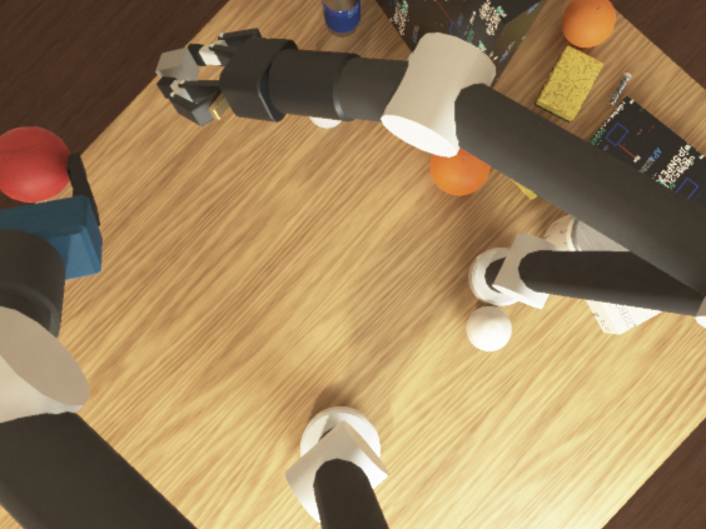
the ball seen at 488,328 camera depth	85.4 cm.
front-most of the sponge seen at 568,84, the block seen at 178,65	The block.
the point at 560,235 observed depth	83.8 cm.
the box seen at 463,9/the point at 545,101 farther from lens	The point at 545,101.
